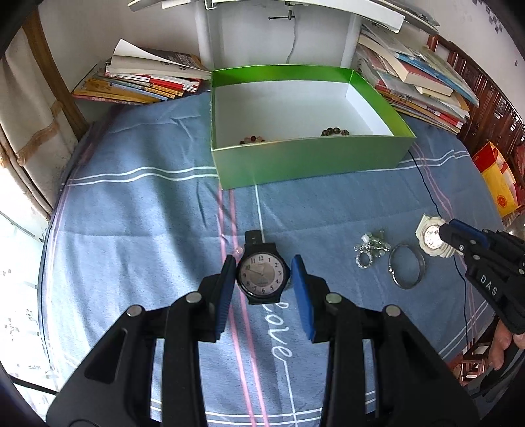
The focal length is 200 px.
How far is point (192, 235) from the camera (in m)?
0.22
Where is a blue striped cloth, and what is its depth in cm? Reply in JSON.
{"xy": [148, 230], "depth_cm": 22.1}
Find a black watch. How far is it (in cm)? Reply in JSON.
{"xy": [262, 276], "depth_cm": 11.7}
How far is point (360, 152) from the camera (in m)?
0.23
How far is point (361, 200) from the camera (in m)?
0.24
